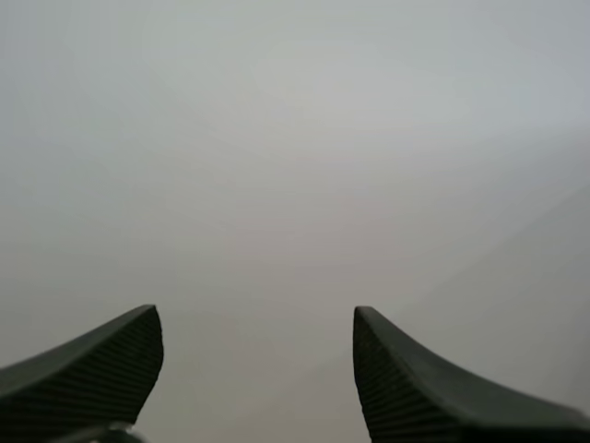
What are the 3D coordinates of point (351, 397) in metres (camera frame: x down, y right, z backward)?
(0.181, 0.057, -0.374)

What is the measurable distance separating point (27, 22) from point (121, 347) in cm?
39.1

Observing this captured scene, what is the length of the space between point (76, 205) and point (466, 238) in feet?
1.284

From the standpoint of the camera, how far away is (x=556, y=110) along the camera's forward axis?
1.195ft

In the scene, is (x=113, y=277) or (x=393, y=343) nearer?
(x=393, y=343)

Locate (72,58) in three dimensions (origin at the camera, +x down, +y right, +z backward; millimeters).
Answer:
(-160, -216, -339)

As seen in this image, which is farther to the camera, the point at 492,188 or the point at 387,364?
the point at 492,188

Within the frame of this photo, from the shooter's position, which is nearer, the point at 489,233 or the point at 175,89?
the point at 175,89

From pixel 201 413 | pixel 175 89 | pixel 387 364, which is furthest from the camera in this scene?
pixel 201 413

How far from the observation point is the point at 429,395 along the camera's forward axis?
6.4cm

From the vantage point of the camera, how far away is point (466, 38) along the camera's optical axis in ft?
1.162

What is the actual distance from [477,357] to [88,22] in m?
0.521

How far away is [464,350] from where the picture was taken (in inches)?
14.93

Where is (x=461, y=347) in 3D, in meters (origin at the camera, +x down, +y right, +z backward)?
(0.131, 0.175, -0.379)

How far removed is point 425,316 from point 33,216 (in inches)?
15.94

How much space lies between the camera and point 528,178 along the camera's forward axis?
366 millimetres

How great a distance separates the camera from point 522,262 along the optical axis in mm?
371

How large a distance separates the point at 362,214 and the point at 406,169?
0.063 meters

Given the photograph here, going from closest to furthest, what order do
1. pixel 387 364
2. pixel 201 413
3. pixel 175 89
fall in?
pixel 387 364 → pixel 175 89 → pixel 201 413

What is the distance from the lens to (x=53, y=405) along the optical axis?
7.0 cm

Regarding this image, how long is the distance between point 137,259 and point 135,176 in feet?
0.267

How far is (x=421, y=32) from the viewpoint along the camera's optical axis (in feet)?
1.154

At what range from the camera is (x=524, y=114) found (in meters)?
0.362
